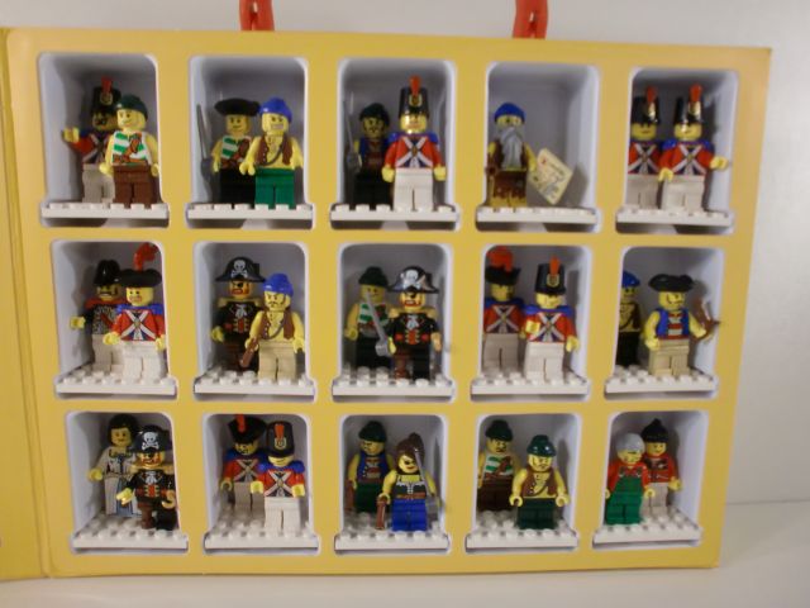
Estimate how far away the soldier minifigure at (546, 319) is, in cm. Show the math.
Edge pixels: (552, 257), (556, 381)
Physical size ≈ 5.3 cm
Apparent size = √((556 - 552)² + (381 - 257)²) = 124 px
Focal length ≈ 610 px
Depth = focal length × physical size / apparent size = 610 × 5.3 / 124 = 26.1 cm
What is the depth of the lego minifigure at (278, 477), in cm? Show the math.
Edge pixels: (278, 420), (278, 533)
Physical size ≈ 4.8 cm
Apparent size = 533 - 420 = 113 px
Depth = focal length × physical size / apparent size = 610 × 4.8 / 113 = 25.9 cm
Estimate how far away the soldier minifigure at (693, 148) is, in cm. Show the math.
Edge pixels: (702, 87), (661, 208)
Physical size ≈ 5.2 cm
Apparent size = √((702 - 661)² + (208 - 87)²) = 128 px
Depth = focal length × physical size / apparent size = 610 × 5.2 / 128 = 24.8 cm
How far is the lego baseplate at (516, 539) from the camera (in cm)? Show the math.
Edge pixels: (466, 537), (577, 534)
Physical size ≈ 5.0 cm
Apparent size = √((577 - 466)² + (537 - 534)²) = 111 px
Depth = focal length × physical size / apparent size = 610 × 5.0 / 111 = 27.5 cm
